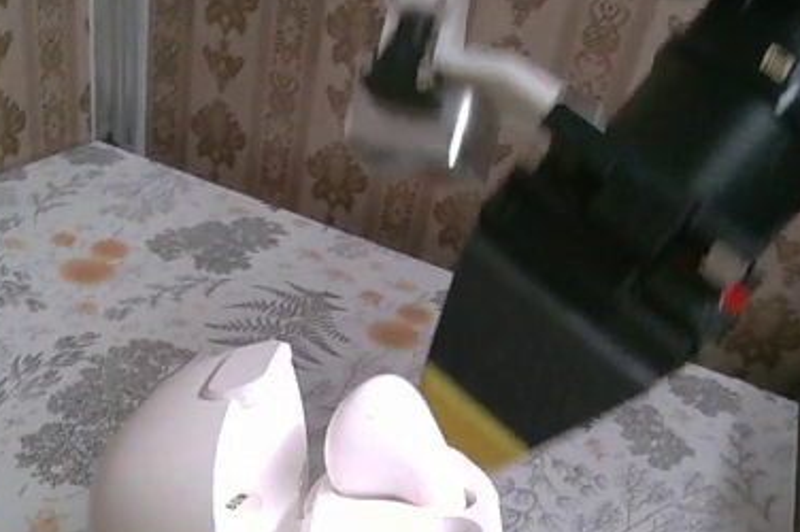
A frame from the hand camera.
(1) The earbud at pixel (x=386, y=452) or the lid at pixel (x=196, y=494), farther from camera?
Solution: The earbud.
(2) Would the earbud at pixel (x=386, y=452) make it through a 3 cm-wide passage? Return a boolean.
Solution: True
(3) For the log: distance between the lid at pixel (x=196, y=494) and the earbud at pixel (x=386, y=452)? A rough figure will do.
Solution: 3 cm.
